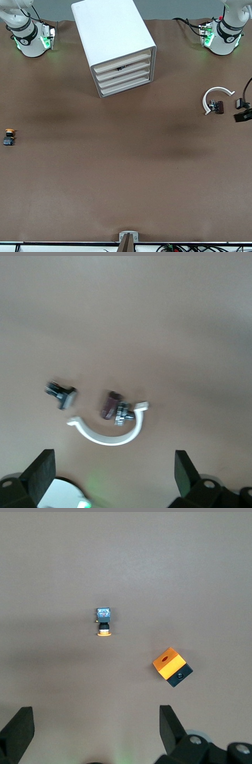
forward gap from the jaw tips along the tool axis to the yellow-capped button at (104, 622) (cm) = 43.4
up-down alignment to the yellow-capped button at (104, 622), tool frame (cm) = up by 3.4
